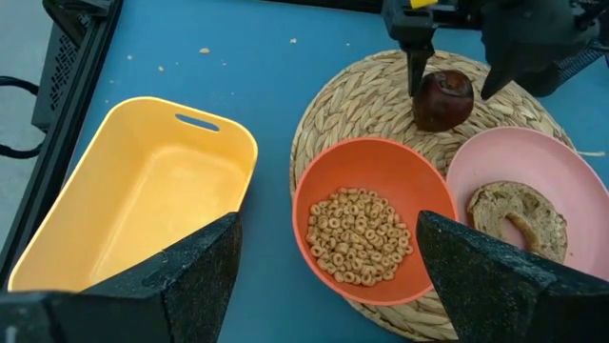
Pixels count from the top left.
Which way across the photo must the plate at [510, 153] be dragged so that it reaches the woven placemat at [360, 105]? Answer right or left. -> Left.
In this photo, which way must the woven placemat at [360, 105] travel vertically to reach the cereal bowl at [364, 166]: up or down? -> Down.
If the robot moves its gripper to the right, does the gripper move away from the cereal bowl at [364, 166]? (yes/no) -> No.
